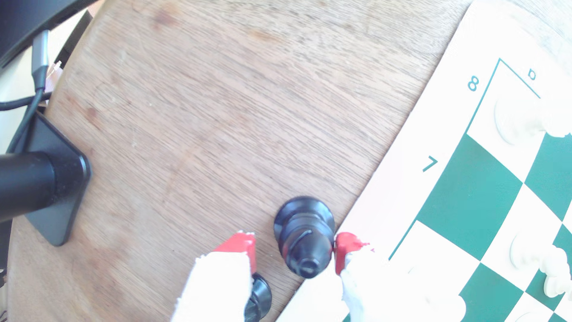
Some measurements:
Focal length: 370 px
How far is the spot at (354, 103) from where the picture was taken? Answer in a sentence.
I'd say 0.123 m.
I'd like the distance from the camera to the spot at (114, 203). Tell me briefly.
Looks like 0.125 m.
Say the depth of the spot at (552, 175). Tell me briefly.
Estimated at 0.126 m.
